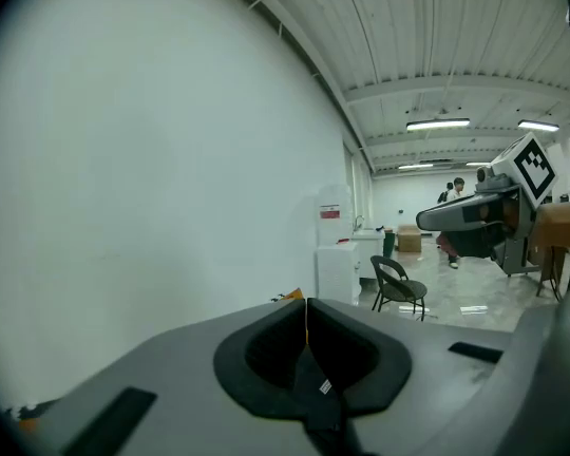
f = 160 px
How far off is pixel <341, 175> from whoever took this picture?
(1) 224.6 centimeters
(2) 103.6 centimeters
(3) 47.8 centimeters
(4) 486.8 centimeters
1

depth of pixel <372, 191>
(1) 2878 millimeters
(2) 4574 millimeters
2

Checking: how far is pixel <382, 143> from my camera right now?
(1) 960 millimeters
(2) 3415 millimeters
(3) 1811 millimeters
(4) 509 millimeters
2

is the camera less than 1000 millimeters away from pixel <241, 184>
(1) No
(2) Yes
2

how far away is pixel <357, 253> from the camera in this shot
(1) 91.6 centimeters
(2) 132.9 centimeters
2

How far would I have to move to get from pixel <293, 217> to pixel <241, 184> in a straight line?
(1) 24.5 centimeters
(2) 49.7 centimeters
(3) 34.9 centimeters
2

